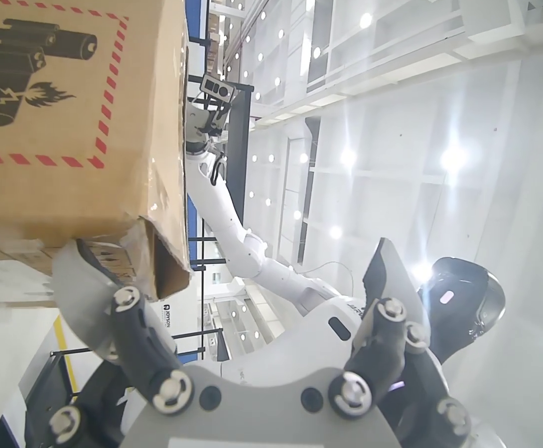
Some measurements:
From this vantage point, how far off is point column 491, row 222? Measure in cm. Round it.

358 cm

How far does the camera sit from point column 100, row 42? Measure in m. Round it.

0.12 m

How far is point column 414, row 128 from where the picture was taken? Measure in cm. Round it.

438 cm

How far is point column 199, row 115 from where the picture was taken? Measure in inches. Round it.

17 in

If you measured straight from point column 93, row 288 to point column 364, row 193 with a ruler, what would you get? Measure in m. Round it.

5.47 m

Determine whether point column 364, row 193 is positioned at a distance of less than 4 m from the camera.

no

